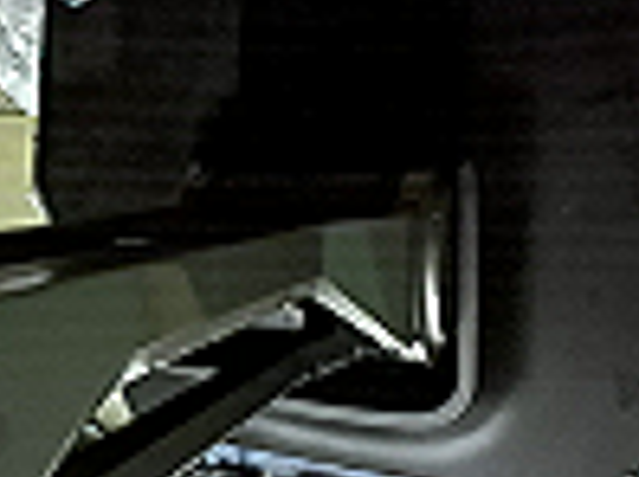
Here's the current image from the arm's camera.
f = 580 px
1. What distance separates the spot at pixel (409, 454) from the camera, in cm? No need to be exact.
43 centimeters
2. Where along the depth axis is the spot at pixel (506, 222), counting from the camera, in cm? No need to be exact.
38 centimeters
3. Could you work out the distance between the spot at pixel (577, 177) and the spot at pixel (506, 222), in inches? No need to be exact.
2 inches
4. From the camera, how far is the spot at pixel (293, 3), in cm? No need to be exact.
45 centimeters
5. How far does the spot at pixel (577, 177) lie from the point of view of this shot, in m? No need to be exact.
0.36 meters
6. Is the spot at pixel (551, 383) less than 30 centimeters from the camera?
no
